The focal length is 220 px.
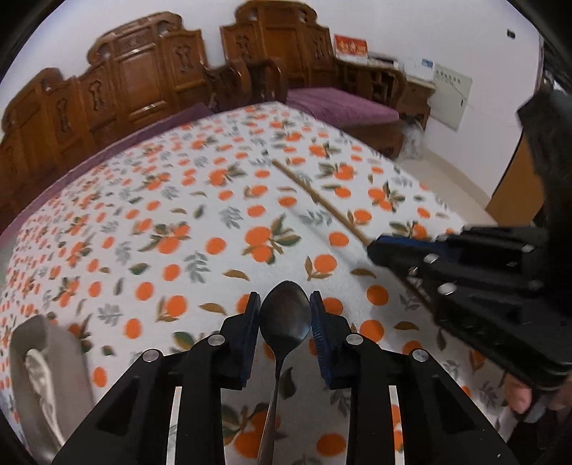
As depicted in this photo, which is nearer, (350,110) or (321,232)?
(321,232)

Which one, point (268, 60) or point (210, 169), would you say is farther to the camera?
point (268, 60)

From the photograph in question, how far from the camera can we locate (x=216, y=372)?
64mm

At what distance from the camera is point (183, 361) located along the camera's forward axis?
68mm

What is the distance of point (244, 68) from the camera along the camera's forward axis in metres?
0.483

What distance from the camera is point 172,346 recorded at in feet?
0.495

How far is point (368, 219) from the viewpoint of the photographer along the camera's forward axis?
240 mm

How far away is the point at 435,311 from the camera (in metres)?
0.078

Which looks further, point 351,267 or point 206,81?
point 206,81

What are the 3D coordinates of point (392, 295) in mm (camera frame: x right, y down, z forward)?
(97, 47, 180)

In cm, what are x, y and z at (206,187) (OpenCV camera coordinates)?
(-10.7, -7.5, 27.8)

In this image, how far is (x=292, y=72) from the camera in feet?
3.323

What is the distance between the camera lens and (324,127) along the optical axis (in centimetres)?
41.1

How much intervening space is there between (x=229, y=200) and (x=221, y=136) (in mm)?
211

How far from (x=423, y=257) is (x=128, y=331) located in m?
0.240

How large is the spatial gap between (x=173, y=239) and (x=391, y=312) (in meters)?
0.232

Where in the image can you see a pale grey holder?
[70,370]

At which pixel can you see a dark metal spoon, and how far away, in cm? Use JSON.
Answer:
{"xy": [285, 318], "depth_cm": 10.8}

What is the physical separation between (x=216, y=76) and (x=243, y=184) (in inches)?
29.12
